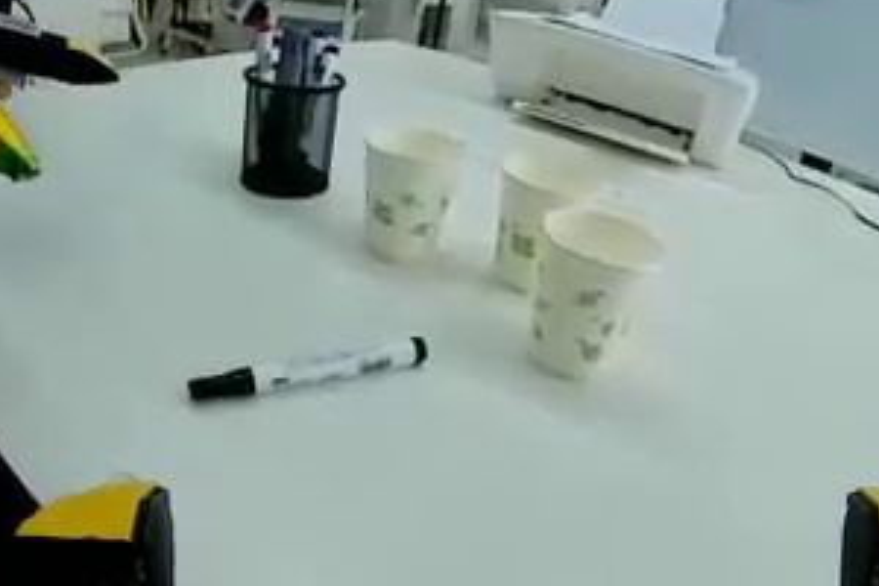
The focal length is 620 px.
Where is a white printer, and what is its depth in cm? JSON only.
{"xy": [572, 74], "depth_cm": 95.4}
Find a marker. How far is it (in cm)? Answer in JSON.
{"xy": [247, 382], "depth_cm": 27.6}
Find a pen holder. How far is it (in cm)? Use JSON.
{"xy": [285, 112], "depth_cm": 47.5}
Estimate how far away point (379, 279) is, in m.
0.415
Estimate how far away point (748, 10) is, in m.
1.111
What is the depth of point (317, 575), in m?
0.199
